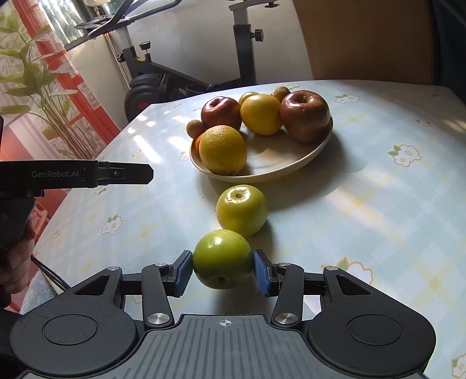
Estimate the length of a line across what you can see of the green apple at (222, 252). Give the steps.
Actual span ≈ 3.8 cm
Edges: (222, 229), (222, 289)
Span in pixels = 289 - 229 = 60 px
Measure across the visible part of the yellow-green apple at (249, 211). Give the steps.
Actual span ≈ 4.7 cm
Edges: (218, 199), (266, 219)
Span in pixels = √((266 - 218)² + (219 - 199)²) = 52 px
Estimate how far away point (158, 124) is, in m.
0.500
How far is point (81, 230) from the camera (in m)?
0.334
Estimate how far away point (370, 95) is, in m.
0.286
